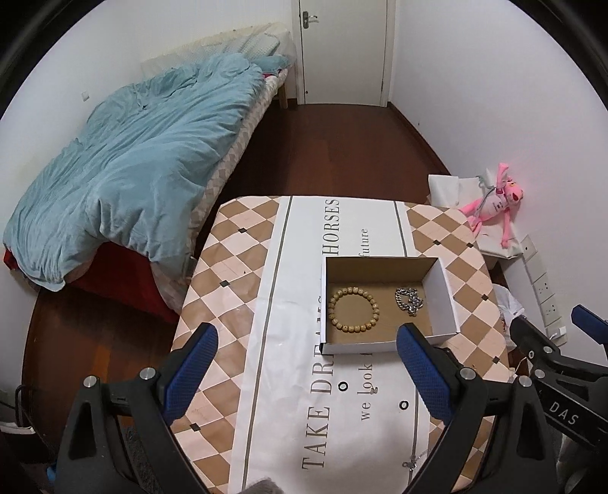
Find out if the open cardboard box @ column 441, row 292 is farther than 10 centimetres from the camera
(yes/no) Yes
Let me know how far beyond the blue duvet @ column 133, row 171 the surface at column 438, row 99 sits along the viewing direction. (Unit: cm) 71.5 centimetres
Distance from camera to the surface at column 345, row 108 minus distance to the table @ column 228, row 273: what is it, in cm? 157.1 centimetres
How far away does the surface at column 214, row 149 sit from the point where this was shot, in cm? 53.4 centimetres
Determine whether the surface at column 461, row 273 is located at a distance greater than 15 centimetres from the camera. (yes/no) Yes
Which would the camera see as farther away: the surface at column 134, row 268 or the surface at column 309, row 353? The surface at column 134, row 268
Can you tell how far the surface at column 493, row 193 is from the camera, in cm? 68.4 centimetres
